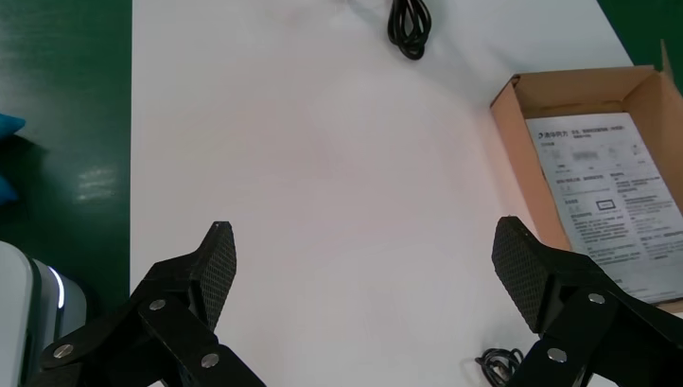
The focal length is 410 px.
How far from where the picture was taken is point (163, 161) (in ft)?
1.279

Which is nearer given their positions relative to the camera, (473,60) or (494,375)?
(494,375)

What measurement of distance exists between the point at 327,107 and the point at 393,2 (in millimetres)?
159

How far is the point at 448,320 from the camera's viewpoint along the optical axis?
1.203ft

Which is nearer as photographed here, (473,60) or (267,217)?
(267,217)

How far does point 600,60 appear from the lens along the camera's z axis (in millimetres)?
547

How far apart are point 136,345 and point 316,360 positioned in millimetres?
263

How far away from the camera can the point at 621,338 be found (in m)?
0.099

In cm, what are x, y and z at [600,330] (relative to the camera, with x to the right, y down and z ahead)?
(5.5, 2.9, 8.6)

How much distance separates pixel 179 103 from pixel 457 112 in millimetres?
300

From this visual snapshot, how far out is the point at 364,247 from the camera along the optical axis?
385 mm

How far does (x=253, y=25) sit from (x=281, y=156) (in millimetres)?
175

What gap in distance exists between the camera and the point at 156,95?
419mm

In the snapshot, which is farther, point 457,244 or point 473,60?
point 473,60

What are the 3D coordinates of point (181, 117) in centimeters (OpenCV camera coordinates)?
(-16.0, -7.5, 41.2)

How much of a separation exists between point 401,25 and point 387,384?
0.386 meters

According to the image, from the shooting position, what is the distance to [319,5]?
50.8 centimetres

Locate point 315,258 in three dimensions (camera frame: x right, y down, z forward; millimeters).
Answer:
(-24, 59, 372)

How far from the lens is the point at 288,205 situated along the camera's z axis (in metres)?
0.390

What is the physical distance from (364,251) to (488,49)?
316 mm

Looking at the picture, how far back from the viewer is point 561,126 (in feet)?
1.523
